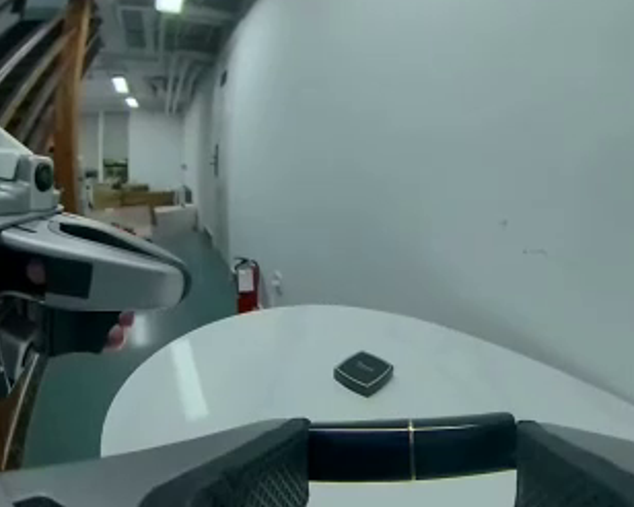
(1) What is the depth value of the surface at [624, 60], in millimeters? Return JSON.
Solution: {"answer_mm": 280}
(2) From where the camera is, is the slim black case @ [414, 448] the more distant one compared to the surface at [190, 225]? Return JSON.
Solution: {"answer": false}
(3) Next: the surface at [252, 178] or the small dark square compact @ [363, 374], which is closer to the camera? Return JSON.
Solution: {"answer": "small dark square compact @ [363, 374]"}
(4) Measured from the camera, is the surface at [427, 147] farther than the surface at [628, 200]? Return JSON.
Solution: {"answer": true}
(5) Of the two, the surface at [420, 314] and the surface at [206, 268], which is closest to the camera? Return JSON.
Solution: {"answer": "surface at [420, 314]"}
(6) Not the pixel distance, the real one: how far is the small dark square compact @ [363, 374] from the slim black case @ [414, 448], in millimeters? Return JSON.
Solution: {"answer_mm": 342}
